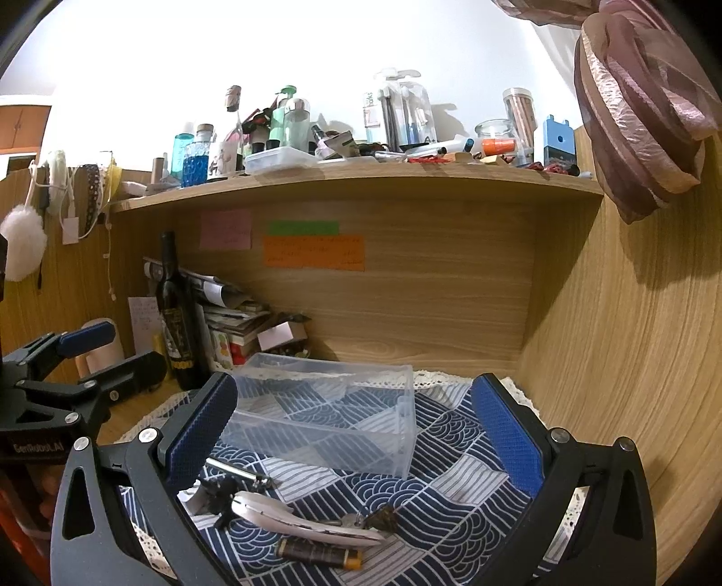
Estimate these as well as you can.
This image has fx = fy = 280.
Work out how far the point at (502, 373) is from the camera's viewpoint.
1: 7.2 cm
2: 25.9 cm
3: 13.7 cm
4: 49.0 cm

4

which one closer to camera, the point at (486, 143) or the point at (474, 245)?
1: the point at (474, 245)
2: the point at (486, 143)

2

is the camera less than 20 cm away from the point at (358, 388)
1: No
2: Yes

1

